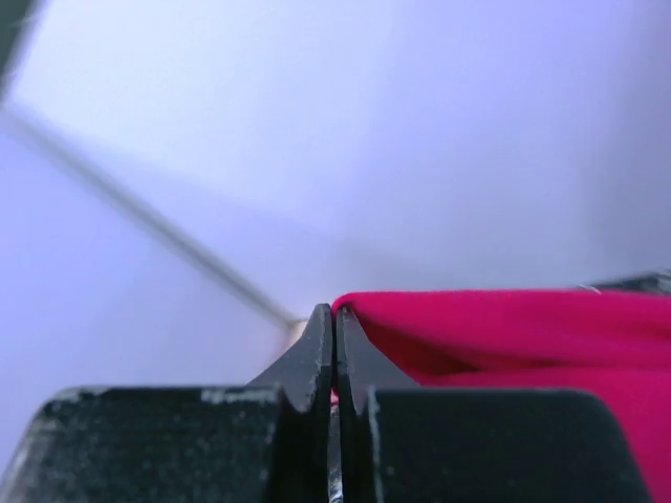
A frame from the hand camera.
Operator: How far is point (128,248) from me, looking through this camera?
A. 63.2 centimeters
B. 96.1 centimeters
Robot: B
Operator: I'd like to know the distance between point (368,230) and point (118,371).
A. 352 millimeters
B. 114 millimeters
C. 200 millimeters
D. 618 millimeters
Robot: D
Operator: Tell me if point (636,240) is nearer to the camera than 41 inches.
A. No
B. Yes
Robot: B
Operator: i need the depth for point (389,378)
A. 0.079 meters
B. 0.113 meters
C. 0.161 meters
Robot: A
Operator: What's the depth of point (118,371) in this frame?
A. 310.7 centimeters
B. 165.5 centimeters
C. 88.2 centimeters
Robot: C
